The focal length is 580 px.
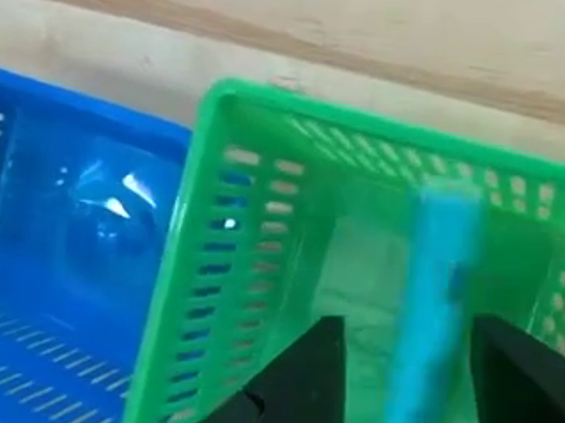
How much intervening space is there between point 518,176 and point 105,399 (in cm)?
16.8

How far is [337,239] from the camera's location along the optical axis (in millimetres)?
201

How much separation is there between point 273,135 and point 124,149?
94 millimetres

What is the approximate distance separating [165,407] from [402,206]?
0.101m

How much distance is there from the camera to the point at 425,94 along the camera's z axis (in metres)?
0.194

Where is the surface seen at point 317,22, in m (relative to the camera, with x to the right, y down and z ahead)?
(0.014, -0.069, 0.213)

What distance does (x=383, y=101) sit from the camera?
201 mm

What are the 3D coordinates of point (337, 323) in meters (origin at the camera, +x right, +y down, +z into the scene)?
(0.010, 0.020, 0.101)

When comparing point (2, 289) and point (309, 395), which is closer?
point (309, 395)

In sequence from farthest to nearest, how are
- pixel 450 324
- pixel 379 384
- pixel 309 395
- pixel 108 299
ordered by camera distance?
1. pixel 108 299
2. pixel 379 384
3. pixel 450 324
4. pixel 309 395

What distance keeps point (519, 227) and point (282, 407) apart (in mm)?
130

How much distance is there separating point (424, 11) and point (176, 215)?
109 millimetres

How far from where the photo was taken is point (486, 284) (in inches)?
7.16

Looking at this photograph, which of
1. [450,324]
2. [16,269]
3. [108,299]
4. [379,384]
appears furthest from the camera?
[16,269]

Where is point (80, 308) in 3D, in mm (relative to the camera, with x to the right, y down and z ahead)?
(-86, 43, 260)

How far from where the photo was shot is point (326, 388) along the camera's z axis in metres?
0.078

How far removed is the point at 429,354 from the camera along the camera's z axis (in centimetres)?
17.4

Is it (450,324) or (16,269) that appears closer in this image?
(450,324)

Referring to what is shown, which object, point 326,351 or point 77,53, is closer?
point 326,351

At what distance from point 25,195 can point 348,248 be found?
0.158m

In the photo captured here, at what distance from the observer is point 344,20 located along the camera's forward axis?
0.209m

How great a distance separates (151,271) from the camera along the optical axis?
9.56 inches

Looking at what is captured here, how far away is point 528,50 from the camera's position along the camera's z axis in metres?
0.179
